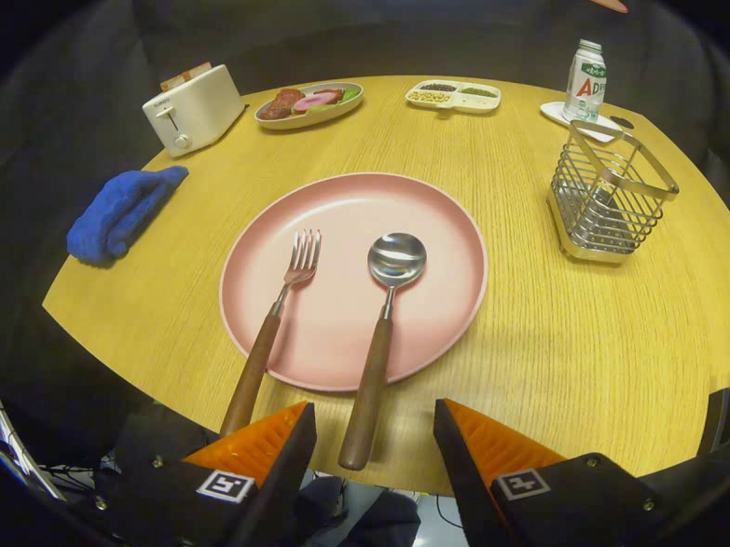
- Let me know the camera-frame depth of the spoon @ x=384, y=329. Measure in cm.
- The spoon @ x=384, y=329 sits about 18.2 centimeters away.
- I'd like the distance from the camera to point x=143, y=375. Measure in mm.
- About 206 millimeters.
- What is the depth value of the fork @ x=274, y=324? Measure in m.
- Roughly 0.188 meters from the viewpoint.
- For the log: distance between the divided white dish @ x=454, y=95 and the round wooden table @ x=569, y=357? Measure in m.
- ~0.493 meters
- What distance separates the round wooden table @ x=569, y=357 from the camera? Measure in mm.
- That's 165 millimeters.
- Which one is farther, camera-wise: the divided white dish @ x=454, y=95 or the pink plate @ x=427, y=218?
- That's the divided white dish.
